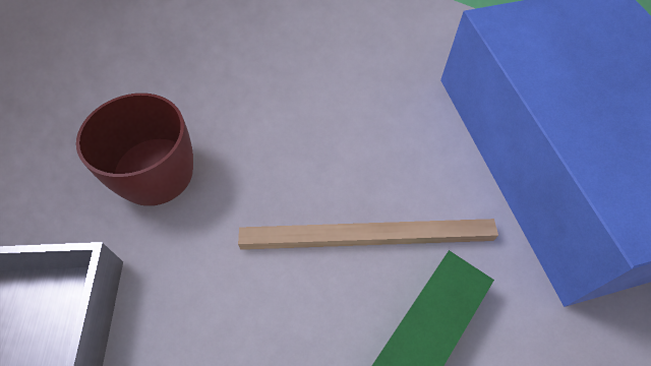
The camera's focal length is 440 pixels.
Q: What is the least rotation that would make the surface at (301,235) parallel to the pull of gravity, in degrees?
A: 90 deg
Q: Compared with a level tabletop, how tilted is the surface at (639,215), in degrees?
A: 0 deg
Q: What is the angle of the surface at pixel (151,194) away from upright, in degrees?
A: 8 deg
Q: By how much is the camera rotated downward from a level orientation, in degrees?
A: 59 deg
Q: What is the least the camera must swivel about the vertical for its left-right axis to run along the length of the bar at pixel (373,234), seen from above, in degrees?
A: 2 deg
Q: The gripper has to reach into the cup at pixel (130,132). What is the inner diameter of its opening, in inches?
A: 2 inches
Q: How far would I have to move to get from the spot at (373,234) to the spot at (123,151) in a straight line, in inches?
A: 6 inches
